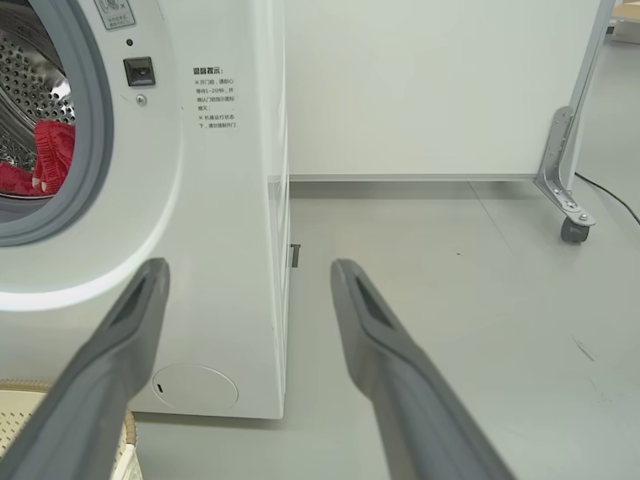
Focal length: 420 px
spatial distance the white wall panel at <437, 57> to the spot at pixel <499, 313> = 49.6 centimeters
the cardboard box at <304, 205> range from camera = Not found
